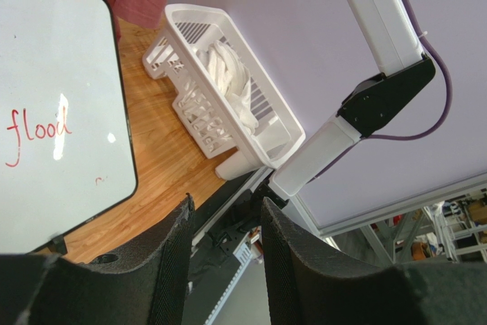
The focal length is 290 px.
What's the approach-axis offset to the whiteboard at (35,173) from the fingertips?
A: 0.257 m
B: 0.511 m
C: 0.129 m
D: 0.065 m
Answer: C
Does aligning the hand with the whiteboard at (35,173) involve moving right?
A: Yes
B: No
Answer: B
